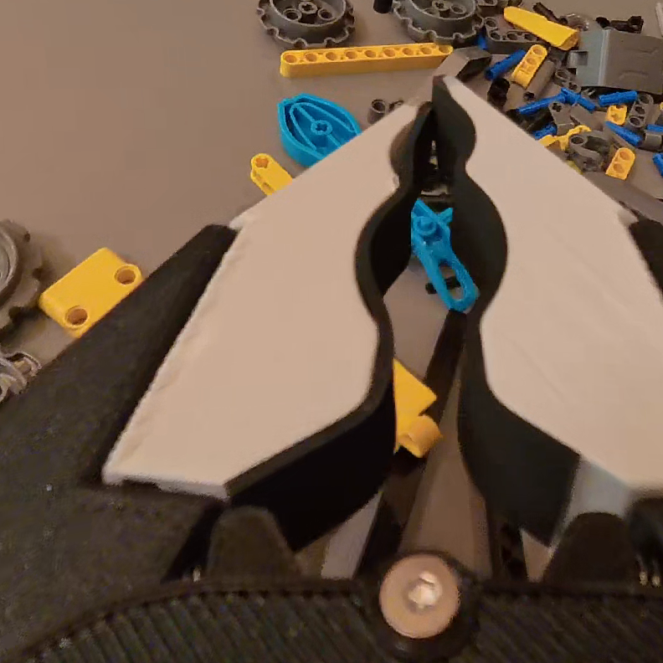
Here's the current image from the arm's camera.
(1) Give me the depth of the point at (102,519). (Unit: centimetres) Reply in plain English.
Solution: I'd say 7.1 centimetres.
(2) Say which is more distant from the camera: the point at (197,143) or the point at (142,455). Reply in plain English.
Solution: I'd go with the point at (197,143).
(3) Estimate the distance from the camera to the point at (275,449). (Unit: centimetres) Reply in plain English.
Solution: 7.3 centimetres from the camera.
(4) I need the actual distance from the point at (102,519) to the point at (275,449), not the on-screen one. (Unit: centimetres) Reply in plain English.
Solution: I get 1.6 centimetres.
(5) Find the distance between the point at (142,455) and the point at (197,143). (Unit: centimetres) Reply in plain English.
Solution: Best guess: 18.0 centimetres.
